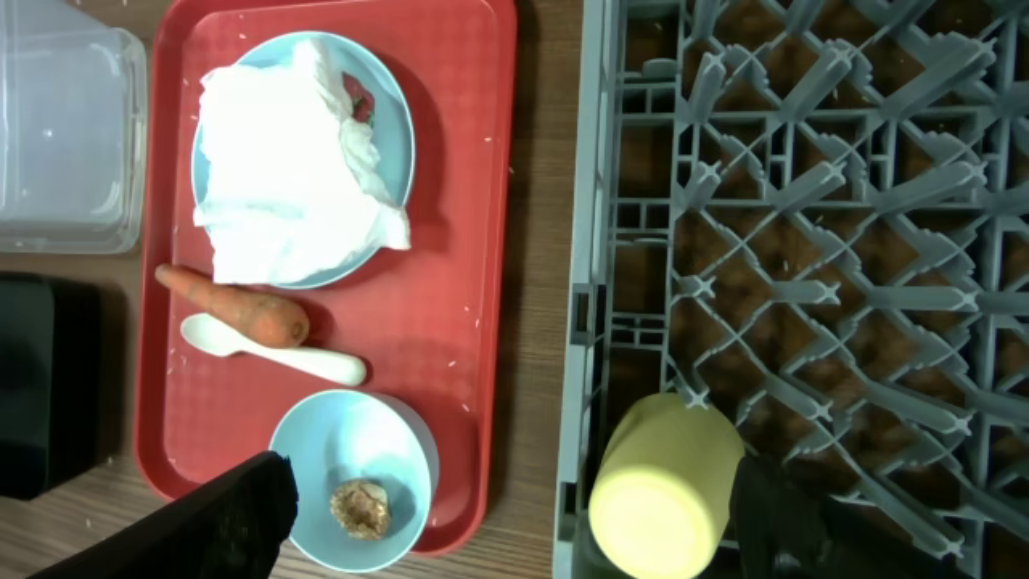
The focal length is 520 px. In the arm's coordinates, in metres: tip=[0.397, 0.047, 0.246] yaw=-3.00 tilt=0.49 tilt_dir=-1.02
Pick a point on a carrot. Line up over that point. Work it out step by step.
Carrot: at (266, 316)
Spot straight below the gripper: (579, 369)
Gap right in the image: about -0.221 m
Gap up in the image: about 0.020 m
Image right, in the arm's axes = (cos(yaw), sin(yaw)) = (cos(-3.00), sin(-3.00)) = (-0.990, -0.141)
Image up, in the arm's axes = (-sin(yaw), cos(yaw)) = (0.141, -0.990)
Move = gap right * image right + gap up * image up = -0.221 * (-0.990, -0.141) + 0.020 * (0.141, -0.990) = (0.222, 0.011) m
New position = tip + move = (0.397, 0.047) + (0.222, 0.011) = (0.619, 0.058) m
Length of the move = sqrt(0.222^2 + 0.011^2) = 0.222 m
Lined up before the move (within 0.02 m)? 0.222 >= 0.02, so no
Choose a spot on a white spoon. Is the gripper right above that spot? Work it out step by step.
White spoon: at (209, 335)
Spot straight below the gripper: (579, 369)
Gap right in the image: about -0.291 m
Gap up in the image: about 0.004 m
Image right, in the arm's axes = (cos(yaw), sin(yaw)) = (cos(-3.00), sin(-3.00)) = (-0.990, -0.141)
Image up, in the arm's axes = (-sin(yaw), cos(yaw)) = (0.141, -0.990)
Move = gap right * image right + gap up * image up = -0.291 * (-0.990, -0.141) + 0.004 * (0.141, -0.990) = (0.289, 0.037) m
New position = tip + move = (0.397, 0.047) + (0.289, 0.037) = (0.686, 0.084) m
Length of the move = sqrt(0.289^2 + 0.037^2) = 0.291 m
Lined up (within 0.02 m)? 0.291 >= 0.02, so no
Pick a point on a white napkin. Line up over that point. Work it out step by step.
White napkin: at (298, 209)
Spot straight below the gripper: (579, 369)
Gap right in the image: about -0.194 m
Gap up in the image: about 0.092 m
Image right, in the arm's axes = (cos(yaw), sin(yaw)) = (cos(-3.00), sin(-3.00)) = (-0.990, -0.141)
Image up, in the arm's axes = (-sin(yaw), cos(yaw)) = (0.141, -0.990)
Move = gap right * image right + gap up * image up = -0.194 * (-0.990, -0.141) + 0.092 * (0.141, -0.990) = (0.205, -0.064) m
New position = tip + move = (0.397, 0.047) + (0.205, -0.064) = (0.602, -0.017) m
Length of the move = sqrt(0.205^2 + (-0.064)^2) = 0.215 m
Lined up before the move (within 0.02 m)? 0.215 >= 0.02, so no
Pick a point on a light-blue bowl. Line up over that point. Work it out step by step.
Light-blue bowl: at (394, 126)
Spot straight below the gripper: (579, 369)
Gap right in the image: about -0.137 m
Gap up in the image: about 0.154 m
Image right, in the arm's axes = (cos(yaw), sin(yaw)) = (cos(-3.00), sin(-3.00)) = (-0.990, -0.141)
Image up, in the arm's axes = (-sin(yaw), cos(yaw)) = (0.141, -0.990)
Move = gap right * image right + gap up * image up = -0.137 * (-0.990, -0.141) + 0.154 * (0.141, -0.990) = (0.157, -0.133) m
New position = tip + move = (0.397, 0.047) + (0.157, -0.133) = (0.554, -0.086) m
Length of the move = sqrt(0.157^2 + (-0.133)^2) = 0.206 m
Lined up before the move (within 0.02 m)? 0.206 >= 0.02, so no
